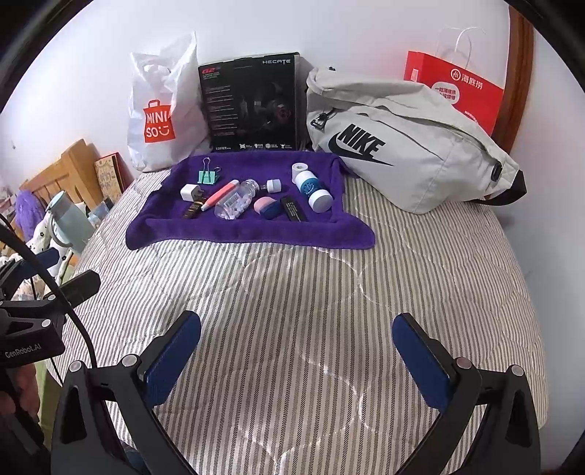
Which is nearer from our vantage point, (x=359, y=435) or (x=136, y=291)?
(x=359, y=435)

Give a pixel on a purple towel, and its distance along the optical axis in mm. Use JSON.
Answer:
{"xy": [329, 230], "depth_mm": 286}

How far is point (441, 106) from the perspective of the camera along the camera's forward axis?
245 millimetres

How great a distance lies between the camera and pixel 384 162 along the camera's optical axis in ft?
1.076

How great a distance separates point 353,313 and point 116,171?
3.028 feet

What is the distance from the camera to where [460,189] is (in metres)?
0.282

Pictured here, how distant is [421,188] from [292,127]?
0.297 meters

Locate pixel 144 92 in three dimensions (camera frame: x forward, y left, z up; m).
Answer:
(0.319, 0.341, 0.347)

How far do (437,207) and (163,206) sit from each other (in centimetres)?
51.5

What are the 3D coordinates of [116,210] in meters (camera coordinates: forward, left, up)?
(0.395, 0.426, 0.090)

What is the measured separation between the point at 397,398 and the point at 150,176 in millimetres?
663

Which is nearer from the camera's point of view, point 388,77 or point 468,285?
point 468,285

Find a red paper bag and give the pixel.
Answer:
[464, 88]

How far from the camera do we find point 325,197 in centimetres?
32.7

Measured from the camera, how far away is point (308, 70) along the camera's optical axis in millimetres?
383

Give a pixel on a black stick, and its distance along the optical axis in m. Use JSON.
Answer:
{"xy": [293, 209], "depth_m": 0.339}

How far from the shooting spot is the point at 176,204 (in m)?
0.378

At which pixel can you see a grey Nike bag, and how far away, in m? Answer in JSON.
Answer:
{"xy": [402, 143], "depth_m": 0.293}

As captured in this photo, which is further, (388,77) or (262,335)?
(388,77)

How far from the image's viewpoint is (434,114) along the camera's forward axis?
24.8 centimetres

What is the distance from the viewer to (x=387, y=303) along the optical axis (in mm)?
255

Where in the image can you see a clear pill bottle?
(238, 205)

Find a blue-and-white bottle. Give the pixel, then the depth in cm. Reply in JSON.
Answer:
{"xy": [311, 189], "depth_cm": 33.6}
